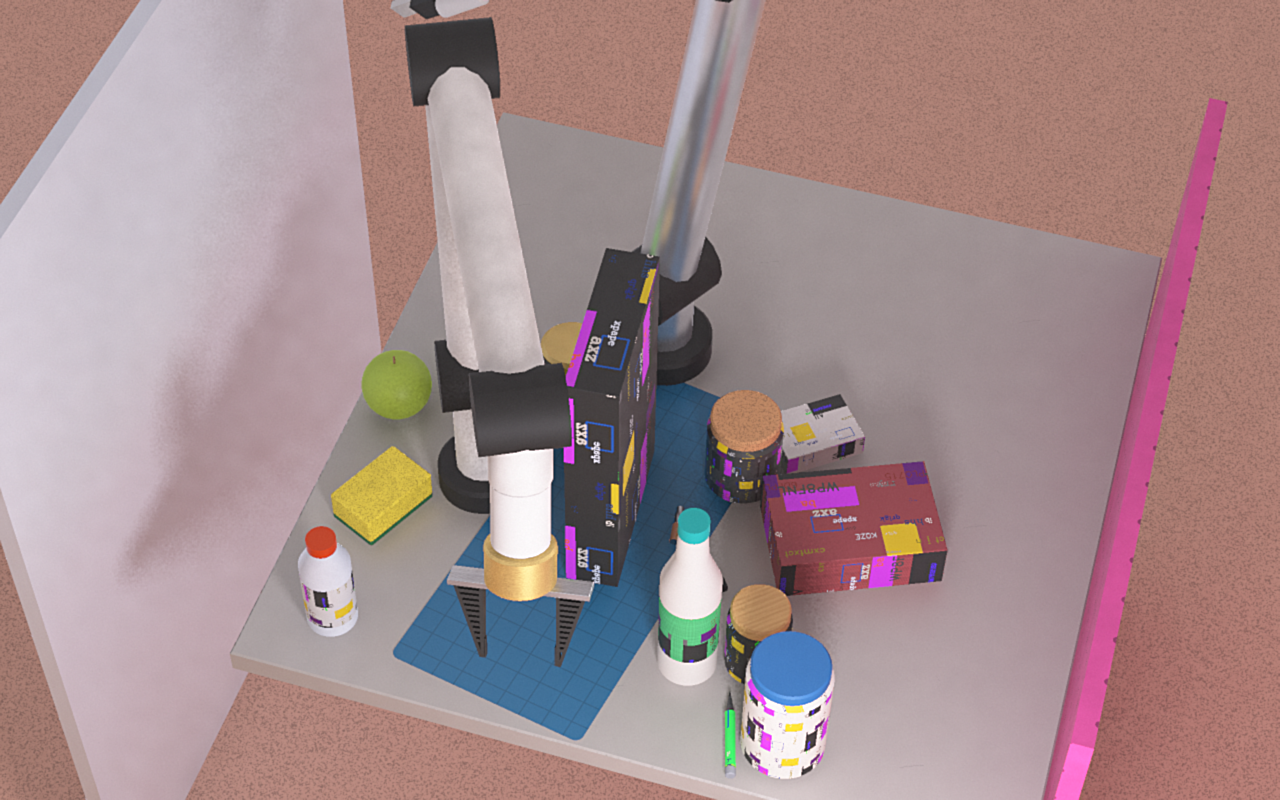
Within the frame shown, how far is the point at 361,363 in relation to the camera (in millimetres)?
3204

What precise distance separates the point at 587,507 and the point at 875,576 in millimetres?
312

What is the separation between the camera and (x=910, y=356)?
2.586m

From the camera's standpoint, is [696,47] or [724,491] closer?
[696,47]

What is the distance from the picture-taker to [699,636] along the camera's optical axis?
2.237 meters

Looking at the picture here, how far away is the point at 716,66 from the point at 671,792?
1116 mm

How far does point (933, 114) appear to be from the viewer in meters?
3.750

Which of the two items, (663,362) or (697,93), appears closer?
(697,93)

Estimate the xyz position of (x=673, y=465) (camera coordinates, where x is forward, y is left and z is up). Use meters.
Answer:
(2.480, -0.036, -0.070)

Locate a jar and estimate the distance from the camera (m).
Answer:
(753, 624), 2.233 m

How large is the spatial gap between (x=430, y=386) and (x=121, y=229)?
37.5cm

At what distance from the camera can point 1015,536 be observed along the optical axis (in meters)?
2.426

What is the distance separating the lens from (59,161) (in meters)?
2.155

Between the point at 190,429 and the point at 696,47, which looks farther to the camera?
the point at 190,429

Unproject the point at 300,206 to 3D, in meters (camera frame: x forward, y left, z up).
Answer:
(2.817, 0.413, 0.236)

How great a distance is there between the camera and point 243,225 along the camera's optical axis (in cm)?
264.8

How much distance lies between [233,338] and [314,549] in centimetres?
53.3

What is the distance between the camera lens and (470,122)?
6.779 feet
